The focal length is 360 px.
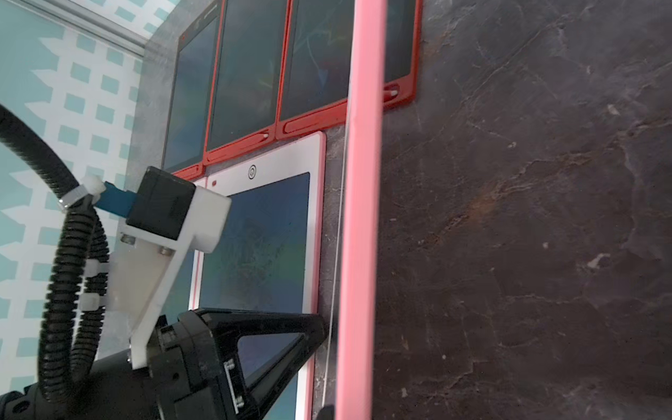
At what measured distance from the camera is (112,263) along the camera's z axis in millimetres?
178

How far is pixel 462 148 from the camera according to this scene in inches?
7.66

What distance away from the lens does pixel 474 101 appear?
19.5 cm

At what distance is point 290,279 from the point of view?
0.278 metres

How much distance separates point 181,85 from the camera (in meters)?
0.533

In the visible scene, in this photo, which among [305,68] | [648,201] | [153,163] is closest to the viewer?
[648,201]

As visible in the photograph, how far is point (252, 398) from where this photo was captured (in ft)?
0.645

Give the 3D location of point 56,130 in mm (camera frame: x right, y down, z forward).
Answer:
(-518, -136, 692)

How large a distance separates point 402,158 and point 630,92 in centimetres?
11.2

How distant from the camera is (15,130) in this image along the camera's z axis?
13.4 centimetres

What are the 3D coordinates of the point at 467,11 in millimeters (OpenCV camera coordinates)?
(76, -106, 209)

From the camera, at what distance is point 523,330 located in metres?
0.155

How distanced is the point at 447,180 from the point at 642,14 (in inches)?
4.01

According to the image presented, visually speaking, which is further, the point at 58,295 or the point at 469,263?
the point at 469,263

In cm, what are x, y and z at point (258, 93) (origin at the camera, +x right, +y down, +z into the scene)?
(-7.7, -10.8, 36.5)

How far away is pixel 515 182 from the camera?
0.560 ft

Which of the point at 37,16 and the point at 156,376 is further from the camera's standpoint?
the point at 37,16

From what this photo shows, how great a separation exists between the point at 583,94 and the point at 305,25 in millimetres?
240

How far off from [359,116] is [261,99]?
312 millimetres

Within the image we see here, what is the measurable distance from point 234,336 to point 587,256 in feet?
0.568

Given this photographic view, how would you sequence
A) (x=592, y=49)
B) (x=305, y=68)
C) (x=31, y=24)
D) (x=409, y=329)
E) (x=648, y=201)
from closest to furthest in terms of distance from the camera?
(x=648, y=201) → (x=592, y=49) → (x=409, y=329) → (x=305, y=68) → (x=31, y=24)

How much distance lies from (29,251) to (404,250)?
72.4 centimetres

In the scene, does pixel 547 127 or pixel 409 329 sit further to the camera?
pixel 409 329
